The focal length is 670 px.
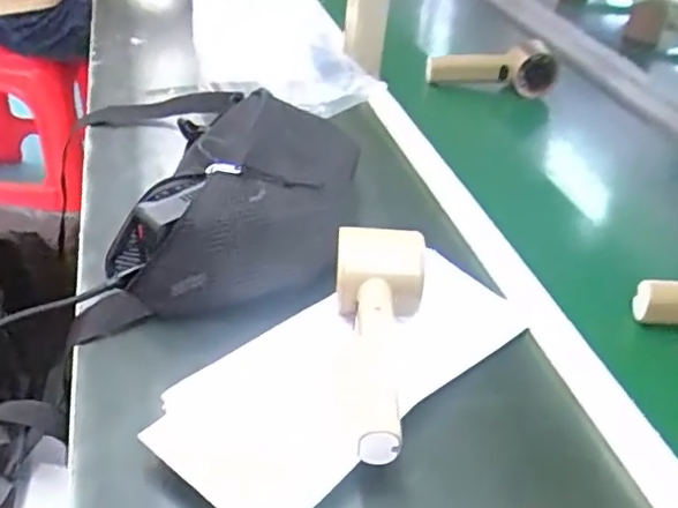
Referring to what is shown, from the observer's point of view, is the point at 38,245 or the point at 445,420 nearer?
the point at 445,420

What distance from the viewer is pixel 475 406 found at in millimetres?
420

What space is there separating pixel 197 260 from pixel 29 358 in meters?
0.34

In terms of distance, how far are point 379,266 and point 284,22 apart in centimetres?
59.3

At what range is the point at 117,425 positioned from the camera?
38.6cm

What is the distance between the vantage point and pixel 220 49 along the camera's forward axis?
0.98m

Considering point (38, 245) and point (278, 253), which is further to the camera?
point (38, 245)

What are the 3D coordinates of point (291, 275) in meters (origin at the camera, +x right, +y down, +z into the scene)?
(-0.035, 0.015, 0.482)

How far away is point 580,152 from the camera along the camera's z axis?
984 mm

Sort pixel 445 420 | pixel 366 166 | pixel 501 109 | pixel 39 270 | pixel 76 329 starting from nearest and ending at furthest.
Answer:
pixel 445 420 < pixel 76 329 < pixel 366 166 < pixel 39 270 < pixel 501 109

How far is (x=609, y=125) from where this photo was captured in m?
0.96

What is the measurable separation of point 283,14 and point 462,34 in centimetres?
69.3

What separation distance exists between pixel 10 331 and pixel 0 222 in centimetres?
16.3

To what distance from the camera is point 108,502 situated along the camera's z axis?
1.235 ft

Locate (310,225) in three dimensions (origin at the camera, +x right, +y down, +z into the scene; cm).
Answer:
(-2.0, -2.0, 47.9)

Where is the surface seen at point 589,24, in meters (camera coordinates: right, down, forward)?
(0.509, -0.465, 1.357)

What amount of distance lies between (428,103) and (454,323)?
16.34 inches

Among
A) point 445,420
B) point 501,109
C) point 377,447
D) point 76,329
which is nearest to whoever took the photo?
point 377,447

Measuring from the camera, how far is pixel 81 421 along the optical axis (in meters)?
0.40

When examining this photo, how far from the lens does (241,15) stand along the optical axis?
927 millimetres

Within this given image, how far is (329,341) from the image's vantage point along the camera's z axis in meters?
0.45

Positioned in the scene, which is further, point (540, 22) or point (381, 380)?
point (540, 22)

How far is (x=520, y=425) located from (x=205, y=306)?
0.742 ft
